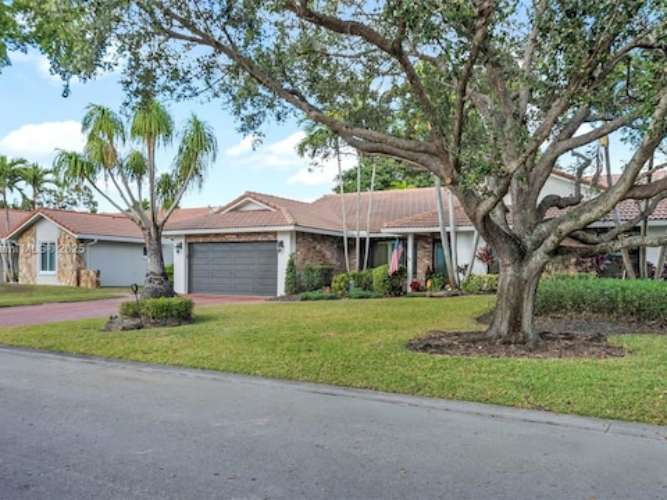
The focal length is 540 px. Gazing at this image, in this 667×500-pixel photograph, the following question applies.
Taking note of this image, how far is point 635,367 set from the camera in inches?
287

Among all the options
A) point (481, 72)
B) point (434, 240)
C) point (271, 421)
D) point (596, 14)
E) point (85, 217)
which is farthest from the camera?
point (85, 217)

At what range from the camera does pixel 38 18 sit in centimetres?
1120

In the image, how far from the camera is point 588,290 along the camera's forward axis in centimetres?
1181

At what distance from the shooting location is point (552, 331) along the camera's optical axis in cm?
1031

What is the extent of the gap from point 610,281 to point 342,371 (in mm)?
7667

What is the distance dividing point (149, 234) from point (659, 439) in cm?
1436

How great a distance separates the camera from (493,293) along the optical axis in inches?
678

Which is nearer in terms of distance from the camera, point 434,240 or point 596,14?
point 596,14

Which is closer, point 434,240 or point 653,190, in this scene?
point 653,190

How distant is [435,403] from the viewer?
6.21 metres

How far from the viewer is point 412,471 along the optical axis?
4.16m

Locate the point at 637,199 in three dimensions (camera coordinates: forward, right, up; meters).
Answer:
(7.97, 4.57, 0.76)

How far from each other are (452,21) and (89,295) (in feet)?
67.0

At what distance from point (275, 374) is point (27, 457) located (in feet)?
11.9

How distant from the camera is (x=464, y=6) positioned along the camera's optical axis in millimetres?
6361

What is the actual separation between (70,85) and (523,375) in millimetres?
8660

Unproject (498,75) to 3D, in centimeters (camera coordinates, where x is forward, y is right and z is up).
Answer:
(904, 279, 295)

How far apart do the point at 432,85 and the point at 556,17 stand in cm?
330

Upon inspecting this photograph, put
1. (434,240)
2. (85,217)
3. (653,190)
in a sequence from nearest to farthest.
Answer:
(653,190) → (434,240) → (85,217)

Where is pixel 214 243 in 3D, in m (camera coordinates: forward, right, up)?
(23.53, -5.12, 0.27)

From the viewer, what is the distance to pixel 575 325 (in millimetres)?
10954

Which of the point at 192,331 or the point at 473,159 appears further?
the point at 192,331
